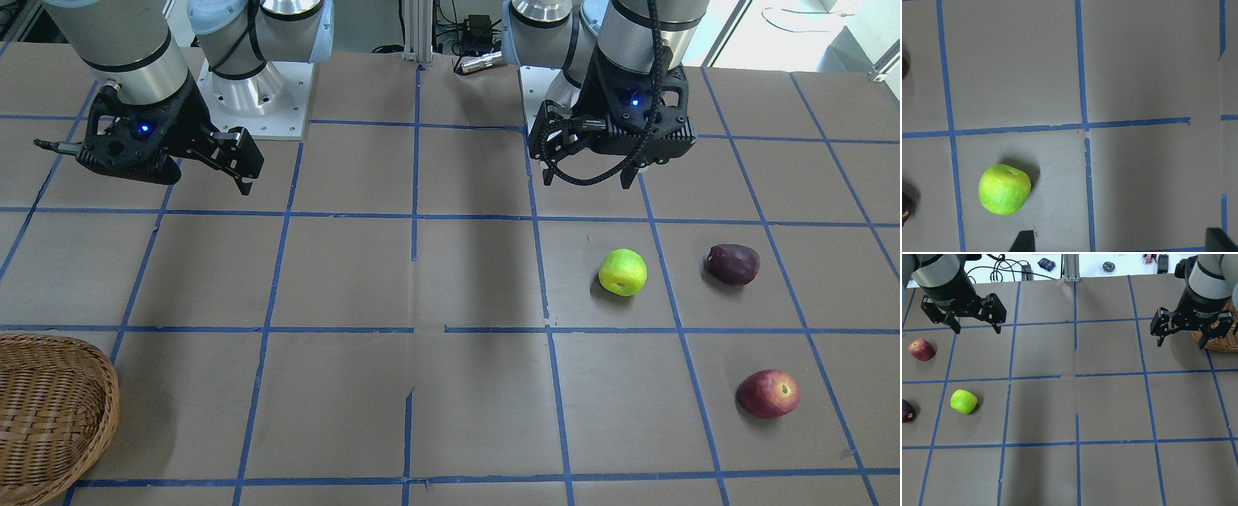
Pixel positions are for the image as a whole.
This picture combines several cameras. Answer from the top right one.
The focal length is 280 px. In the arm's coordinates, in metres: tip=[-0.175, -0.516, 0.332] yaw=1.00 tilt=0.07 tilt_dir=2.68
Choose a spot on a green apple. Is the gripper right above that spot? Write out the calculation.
Green apple: pixel (1005, 190)
Going straight down, the gripper lands at: (1107, 158)
Error right in the image ≈ -0.161 m
Error up in the image ≈ -0.037 m
Image right, in the arm's axes = (cos(yaw), sin(yaw)) = (cos(1.00), sin(1.00)) = (0.540, 0.841)
Image up, in the arm's axes = (-sin(yaw), cos(yaw)) = (-0.841, 0.540)
Move = error right * image right + error up * image up = -0.161 * (0.540, 0.841) + (-0.037) * (-0.841, 0.540) = (-0.056, -0.155) m
Goal = tip + move = (-0.175, -0.516) + (-0.056, -0.155) = (-0.231, -0.671) m
Distance to move = sqrt((-0.056)^2 + (-0.155)^2) = 0.165 m
Lined up (within 0.02 m)? 0.165 >= 0.02, so no
